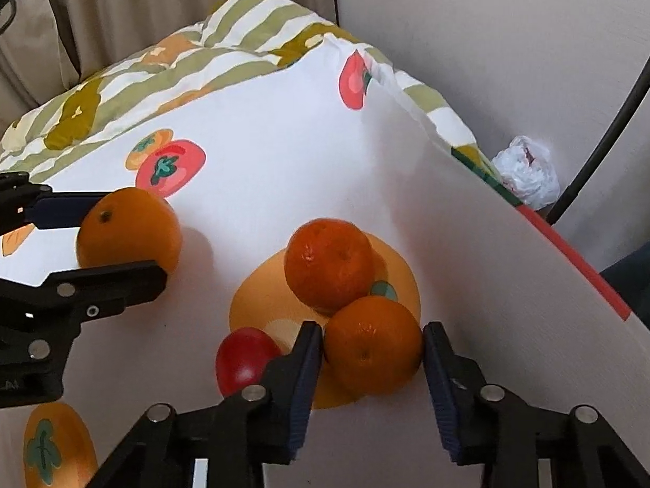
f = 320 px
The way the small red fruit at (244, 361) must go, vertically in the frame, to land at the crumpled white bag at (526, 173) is up.
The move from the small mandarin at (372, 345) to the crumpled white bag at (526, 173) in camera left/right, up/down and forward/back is 302 mm right, 176 mm up and 453 mm forward.
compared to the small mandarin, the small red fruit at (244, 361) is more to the left in this shot.
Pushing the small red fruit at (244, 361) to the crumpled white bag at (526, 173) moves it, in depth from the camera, farther
